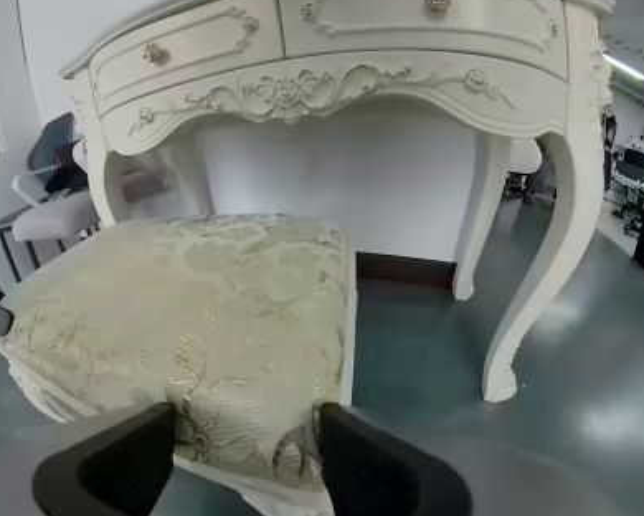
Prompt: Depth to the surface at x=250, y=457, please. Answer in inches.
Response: 2.9

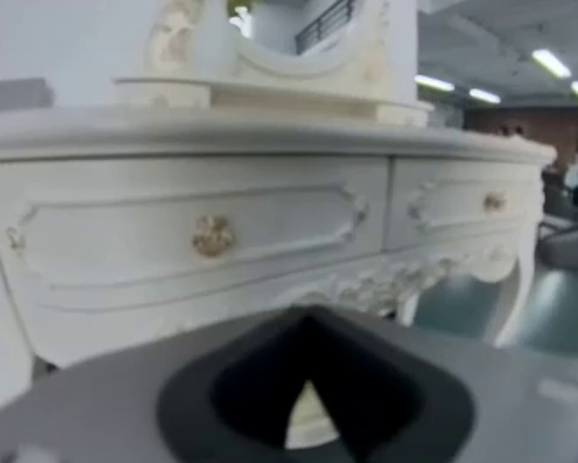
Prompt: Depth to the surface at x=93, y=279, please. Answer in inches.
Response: 6.9

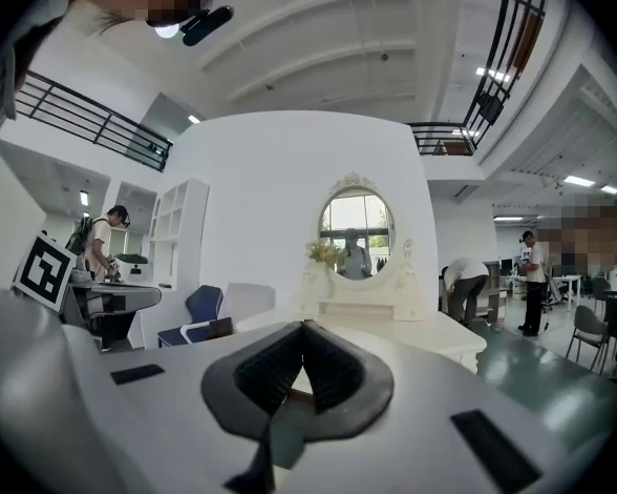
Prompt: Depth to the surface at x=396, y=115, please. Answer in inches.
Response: 151.0

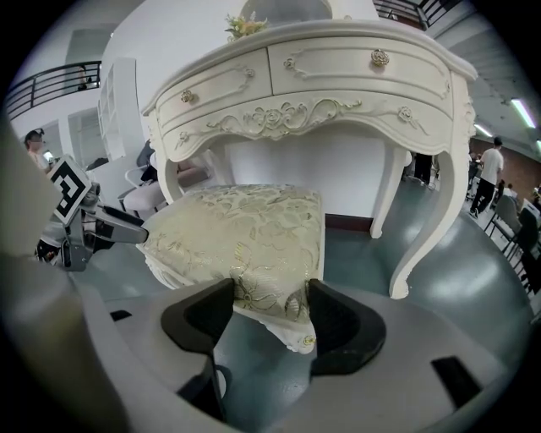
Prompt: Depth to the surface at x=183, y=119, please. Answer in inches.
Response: 9.7

